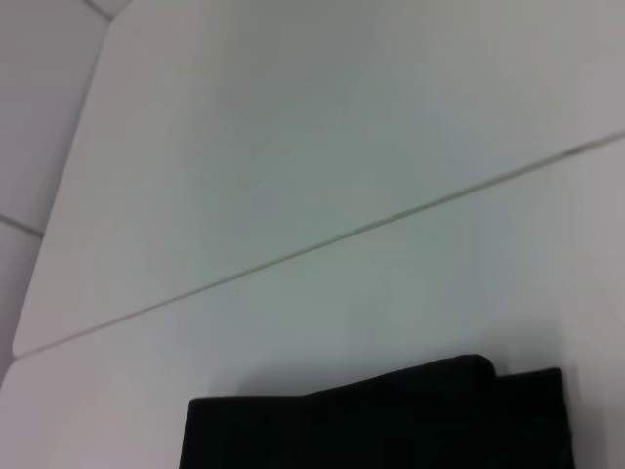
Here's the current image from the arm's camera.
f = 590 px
From the camera, how far is the spot at pixel <596, 136>?
About 12 in.
please estimate depth for the spot at pixel <416, 106>
About 17 in.
what is the distance from camera to the spot at pixel <250, 249> minus the distance to the spot at pixel <548, 364>
About 8 in.
